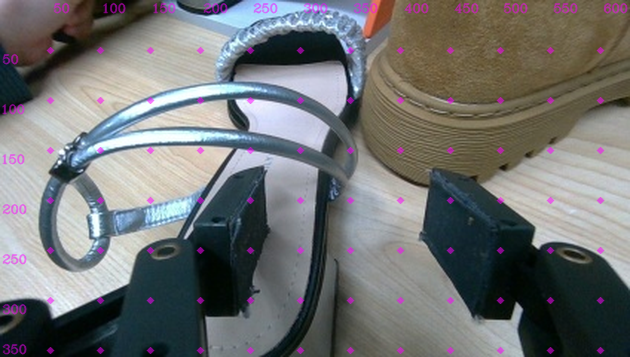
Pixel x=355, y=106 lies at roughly 194 millimeters from the camera.
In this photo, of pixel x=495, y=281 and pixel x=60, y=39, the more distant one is pixel x=60, y=39.
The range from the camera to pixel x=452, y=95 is 135 millimeters.
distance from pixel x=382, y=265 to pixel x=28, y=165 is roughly 241 millimeters
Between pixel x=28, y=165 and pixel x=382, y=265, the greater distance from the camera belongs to pixel x=28, y=165.
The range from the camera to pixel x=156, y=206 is 141 millimeters.
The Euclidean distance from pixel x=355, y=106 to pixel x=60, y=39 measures 297 millimeters.
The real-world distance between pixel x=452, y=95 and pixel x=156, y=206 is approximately 135 millimeters.
